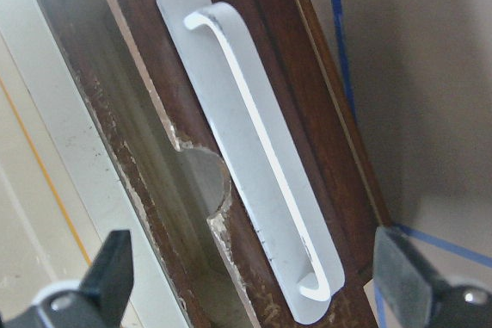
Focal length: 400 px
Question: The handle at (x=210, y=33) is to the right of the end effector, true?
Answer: no

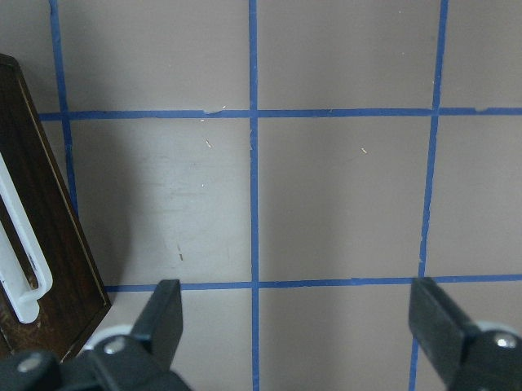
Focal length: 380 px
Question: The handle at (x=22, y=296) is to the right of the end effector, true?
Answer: no

